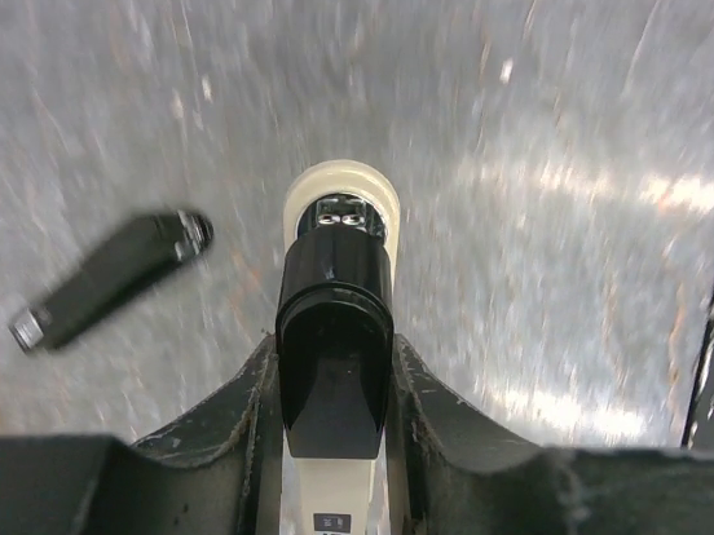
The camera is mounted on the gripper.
camera range to the stapler located at (335, 283) ... 112 millimetres.
the spot at (457, 119) range from camera ... 338 millimetres.
the spot at (521, 365)-the spot at (286, 421) closer to camera ... The spot at (286, 421).
depth of the spot at (678, 389) ... 325 millimetres.
